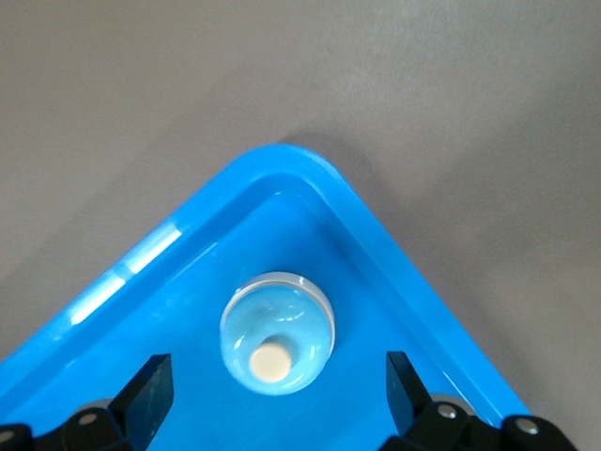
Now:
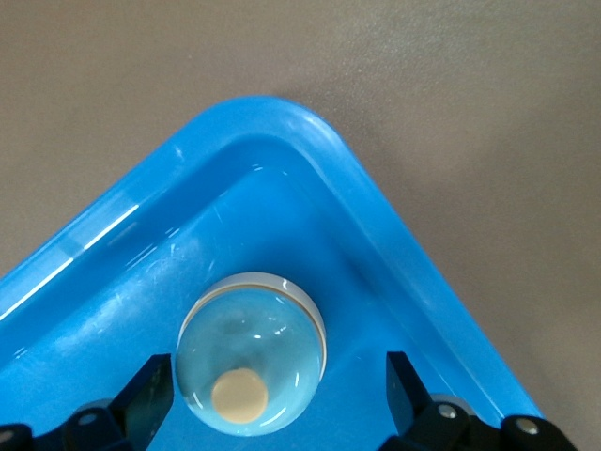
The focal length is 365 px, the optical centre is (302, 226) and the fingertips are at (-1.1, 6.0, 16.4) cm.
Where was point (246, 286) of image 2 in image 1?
[271, 282]
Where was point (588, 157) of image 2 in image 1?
[537, 175]
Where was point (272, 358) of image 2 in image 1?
[293, 335]
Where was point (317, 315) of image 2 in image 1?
[327, 302]
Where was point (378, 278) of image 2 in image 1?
[374, 276]
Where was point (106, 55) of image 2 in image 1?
[161, 110]
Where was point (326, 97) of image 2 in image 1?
[329, 136]
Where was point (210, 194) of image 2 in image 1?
[241, 215]
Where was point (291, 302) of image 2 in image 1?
[306, 294]
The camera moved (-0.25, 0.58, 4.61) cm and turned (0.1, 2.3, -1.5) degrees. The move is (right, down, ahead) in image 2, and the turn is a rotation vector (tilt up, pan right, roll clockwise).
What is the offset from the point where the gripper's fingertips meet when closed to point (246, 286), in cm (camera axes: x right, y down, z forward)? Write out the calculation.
In image 1: (271, 282)
Lens distortion: small
Corrected for the turn = (271, 282) rotated by (-0.1, -2.3, 1.5) degrees = (255, 282)
Parallax in x = 255 - 246 = 9 px, too small to triangulate
Depth by eye ≈ 14.6 cm
Right of the camera = (x - centre x) * depth / focal length = (246 - 302) * 14.6 / 365 = -2.2 cm
Down from the camera = (y - centre y) * depth / focal length = (286 - 226) * 14.6 / 365 = 2.4 cm
Offset = (right, down, depth) - fingertips = (-2.2, 2.4, 14.6) - (-1.1, 6.0, 16.4) = (-1.1, -3.6, -1.8) cm
Between the fingers? no
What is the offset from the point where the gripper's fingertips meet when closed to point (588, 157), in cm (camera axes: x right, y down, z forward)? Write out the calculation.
In image 1: (537, 175)
Lens distortion: small
Corrected for the turn = (537, 175) rotated by (-0.1, -2.3, 1.5) degrees = (518, 183)
Parallax in x = 518 - 588 = -70 px
Pixels from centre = 518 - 302 = 216 px
Depth = (focal length * move right - pixels from centre * move ahead) / parallax = (365 * (-0.25) - 216 * 4.61) / (-70) = (-91.25 - 995.76) / (-70) = -1087.01 / (-70) = 15.5 cm
Right of the camera ≈ 12.3 cm
Down from the camera ≈ -3.0 cm
Offset = (right, down, depth) - fingertips = (12.3, -3.0, 15.5) - (-1.1, 6.0, 16.4) = (13.4, -9.0, -0.9) cm
Between the fingers? no
